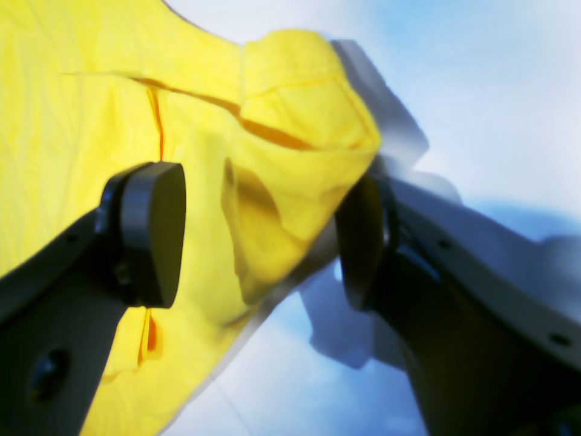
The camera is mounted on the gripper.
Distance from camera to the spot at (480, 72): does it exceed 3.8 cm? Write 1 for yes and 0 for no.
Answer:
1
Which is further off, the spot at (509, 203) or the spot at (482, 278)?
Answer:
The spot at (509, 203).
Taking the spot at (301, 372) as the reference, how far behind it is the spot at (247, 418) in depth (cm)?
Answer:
Approx. 2.7 cm.
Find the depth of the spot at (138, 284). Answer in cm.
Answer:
Approx. 8.4 cm.
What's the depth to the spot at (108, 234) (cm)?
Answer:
Approx. 7.7 cm.
